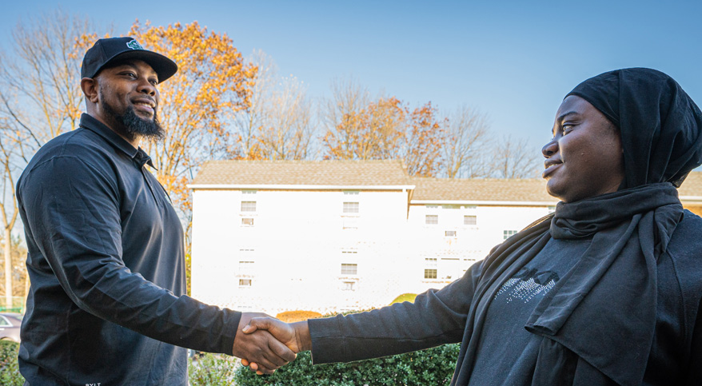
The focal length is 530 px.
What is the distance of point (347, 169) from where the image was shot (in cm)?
2784

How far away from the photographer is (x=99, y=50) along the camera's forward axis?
282 cm

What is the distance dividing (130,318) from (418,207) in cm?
2604

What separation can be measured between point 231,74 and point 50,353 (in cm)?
2523

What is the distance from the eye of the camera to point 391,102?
34.7 meters

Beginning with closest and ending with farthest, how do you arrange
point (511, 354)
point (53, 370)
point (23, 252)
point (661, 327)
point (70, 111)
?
1. point (661, 327)
2. point (511, 354)
3. point (53, 370)
4. point (70, 111)
5. point (23, 252)

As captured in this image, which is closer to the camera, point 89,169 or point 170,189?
point 89,169

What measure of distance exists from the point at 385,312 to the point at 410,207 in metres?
25.7

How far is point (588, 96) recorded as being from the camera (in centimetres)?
176

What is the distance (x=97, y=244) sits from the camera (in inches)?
86.9

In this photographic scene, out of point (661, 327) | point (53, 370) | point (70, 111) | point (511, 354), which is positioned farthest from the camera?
point (70, 111)

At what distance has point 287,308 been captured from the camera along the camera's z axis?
26611mm

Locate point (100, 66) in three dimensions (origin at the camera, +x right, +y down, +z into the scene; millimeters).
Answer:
(-1273, -641, 2770)

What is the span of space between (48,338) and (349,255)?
24.4 metres

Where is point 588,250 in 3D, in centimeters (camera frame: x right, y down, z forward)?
(73, 18, 162)

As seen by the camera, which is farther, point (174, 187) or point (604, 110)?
point (174, 187)

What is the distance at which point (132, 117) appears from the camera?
2.78 meters

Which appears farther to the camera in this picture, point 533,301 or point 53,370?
point 53,370

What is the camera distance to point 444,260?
88.3 feet

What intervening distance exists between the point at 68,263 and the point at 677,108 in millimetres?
2258

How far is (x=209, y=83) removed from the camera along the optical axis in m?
25.1

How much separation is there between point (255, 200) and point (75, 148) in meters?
25.4

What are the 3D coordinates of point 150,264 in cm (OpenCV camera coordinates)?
(-93, 33, 251)
